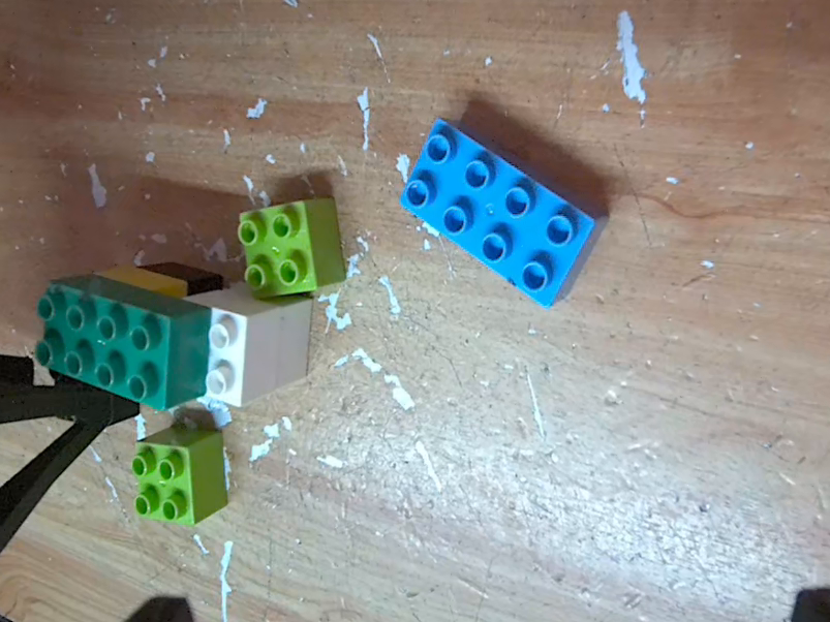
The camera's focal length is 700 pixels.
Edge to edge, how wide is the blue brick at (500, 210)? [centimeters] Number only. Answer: 3.1
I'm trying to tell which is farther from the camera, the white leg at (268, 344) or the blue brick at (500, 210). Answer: white leg
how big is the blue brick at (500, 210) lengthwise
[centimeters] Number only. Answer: 6.5
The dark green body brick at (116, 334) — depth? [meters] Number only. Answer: 0.247
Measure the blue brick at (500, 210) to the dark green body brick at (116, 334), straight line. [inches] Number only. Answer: 5.7
